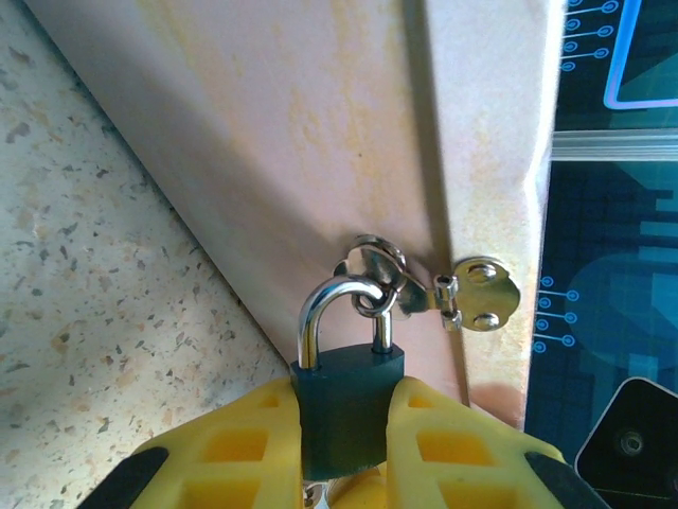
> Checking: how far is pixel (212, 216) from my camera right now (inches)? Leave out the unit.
4.1
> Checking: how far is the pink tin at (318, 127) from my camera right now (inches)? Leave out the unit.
2.8
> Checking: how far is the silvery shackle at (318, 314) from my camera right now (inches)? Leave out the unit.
3.3
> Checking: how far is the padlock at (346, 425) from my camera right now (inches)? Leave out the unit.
3.3
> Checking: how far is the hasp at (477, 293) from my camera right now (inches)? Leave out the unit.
3.2
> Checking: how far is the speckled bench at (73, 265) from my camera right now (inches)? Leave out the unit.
3.5
